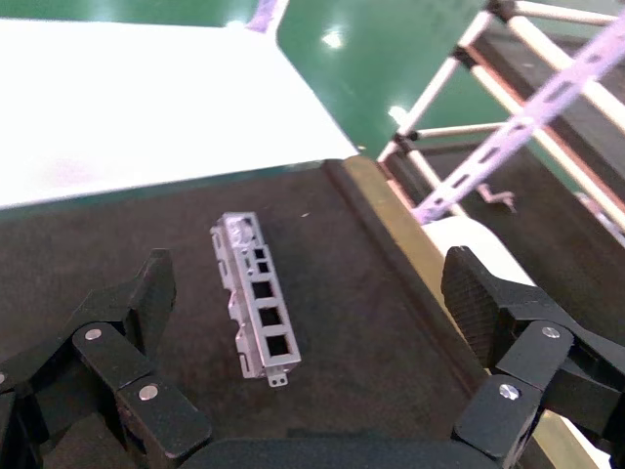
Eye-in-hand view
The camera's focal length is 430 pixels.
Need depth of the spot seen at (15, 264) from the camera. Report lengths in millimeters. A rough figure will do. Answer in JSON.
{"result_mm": 260}
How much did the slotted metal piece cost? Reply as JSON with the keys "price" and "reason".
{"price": null, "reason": "The photo doesn't show what the piece cost, so I can't tell."}
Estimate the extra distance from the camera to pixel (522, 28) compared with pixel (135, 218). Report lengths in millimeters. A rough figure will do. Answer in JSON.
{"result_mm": 592}
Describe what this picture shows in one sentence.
A slotted, silvery metal bracket lies on a dark surface between two black gripper fingers, with a bright white panel, a green floor and a frame of pale tubes in the background.
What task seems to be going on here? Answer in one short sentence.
A two-fingered gripper seems to be getting ready to pick up a metal part.
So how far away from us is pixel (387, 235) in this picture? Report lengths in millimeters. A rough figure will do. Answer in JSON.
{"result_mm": 393}
